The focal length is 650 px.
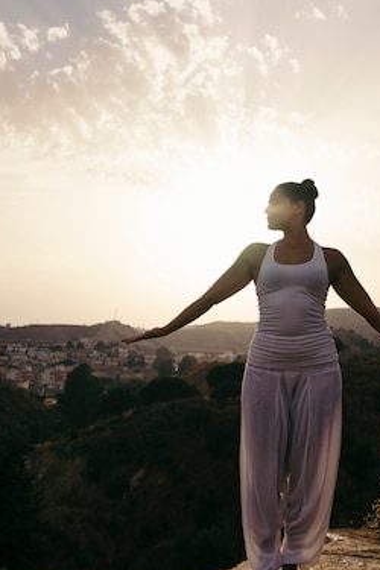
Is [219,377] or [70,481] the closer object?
[70,481]

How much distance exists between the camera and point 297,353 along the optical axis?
12.3ft

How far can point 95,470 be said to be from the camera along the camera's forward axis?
41.3 m

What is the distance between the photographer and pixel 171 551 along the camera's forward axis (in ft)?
101

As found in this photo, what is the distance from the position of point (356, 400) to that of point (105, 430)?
58.3ft

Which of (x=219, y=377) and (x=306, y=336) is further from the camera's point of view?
(x=219, y=377)

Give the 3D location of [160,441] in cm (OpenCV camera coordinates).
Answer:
(-182, 992, 4321)

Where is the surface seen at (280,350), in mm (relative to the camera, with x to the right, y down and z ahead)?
(522, 373, 3767)

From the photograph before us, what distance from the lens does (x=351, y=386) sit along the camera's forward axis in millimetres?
41844

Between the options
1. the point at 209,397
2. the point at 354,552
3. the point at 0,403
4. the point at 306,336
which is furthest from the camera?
the point at 0,403

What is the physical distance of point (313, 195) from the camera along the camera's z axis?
13.0 ft

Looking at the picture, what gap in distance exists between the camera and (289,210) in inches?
152

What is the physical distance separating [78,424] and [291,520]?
67.5 metres

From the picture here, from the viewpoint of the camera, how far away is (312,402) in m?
3.74

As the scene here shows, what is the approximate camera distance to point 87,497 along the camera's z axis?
3897cm

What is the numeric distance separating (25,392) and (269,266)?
2932 inches

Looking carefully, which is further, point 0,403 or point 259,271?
point 0,403

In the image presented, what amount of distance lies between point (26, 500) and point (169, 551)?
6.75 m

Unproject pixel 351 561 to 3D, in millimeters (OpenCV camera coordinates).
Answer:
(1120, 1887, 4645)

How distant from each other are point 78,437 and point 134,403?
9287 mm

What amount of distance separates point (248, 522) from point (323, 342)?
1.10 meters

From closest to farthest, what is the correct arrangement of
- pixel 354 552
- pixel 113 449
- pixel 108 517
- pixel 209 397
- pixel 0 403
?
pixel 354 552 < pixel 108 517 < pixel 113 449 < pixel 209 397 < pixel 0 403

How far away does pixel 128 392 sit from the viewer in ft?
187
